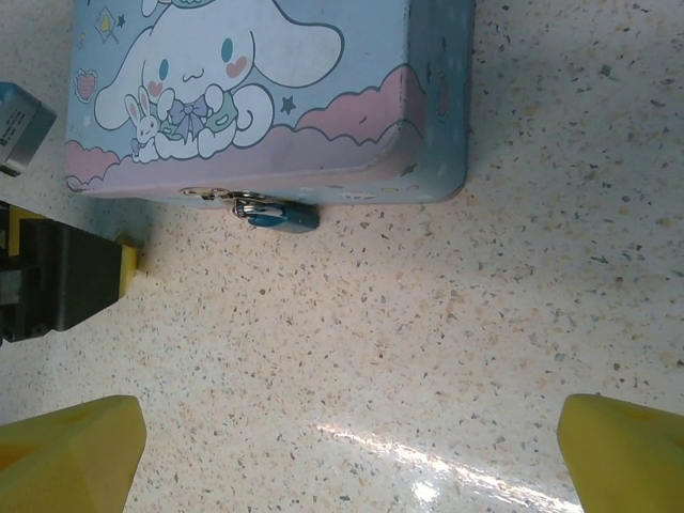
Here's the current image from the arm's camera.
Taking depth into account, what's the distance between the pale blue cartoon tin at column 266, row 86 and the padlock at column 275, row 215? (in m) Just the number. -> 0.065
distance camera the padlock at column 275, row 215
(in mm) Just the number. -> 187
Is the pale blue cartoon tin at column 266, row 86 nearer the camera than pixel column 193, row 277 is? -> Yes.
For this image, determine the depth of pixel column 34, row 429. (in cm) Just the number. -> 7.5
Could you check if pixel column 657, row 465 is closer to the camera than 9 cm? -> Yes.
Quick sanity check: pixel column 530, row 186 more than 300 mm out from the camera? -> No.
